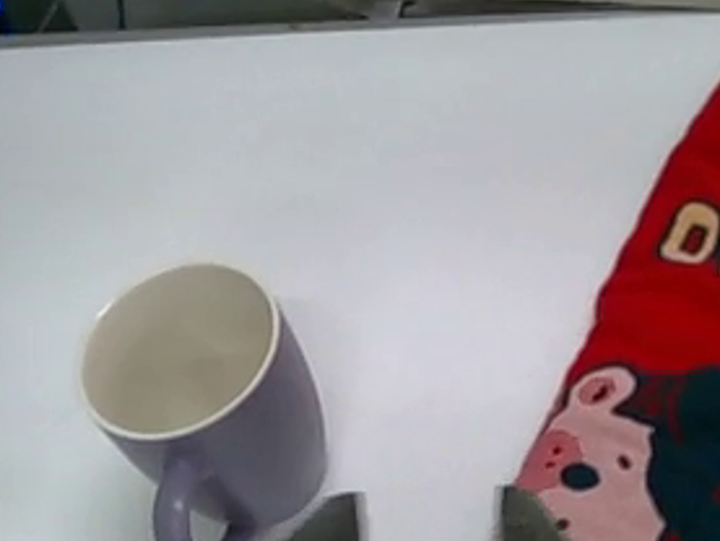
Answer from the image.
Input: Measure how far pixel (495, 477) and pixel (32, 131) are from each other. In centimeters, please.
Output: Around 38.1 cm, point to point.
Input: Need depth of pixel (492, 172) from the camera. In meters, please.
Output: 0.546 m.
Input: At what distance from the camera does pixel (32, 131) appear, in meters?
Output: About 0.657 m.
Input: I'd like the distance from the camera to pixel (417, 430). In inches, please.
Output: That's 18.0 in.
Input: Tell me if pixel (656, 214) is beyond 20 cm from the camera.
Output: yes
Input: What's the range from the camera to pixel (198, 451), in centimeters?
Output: The depth is 37.0 cm.
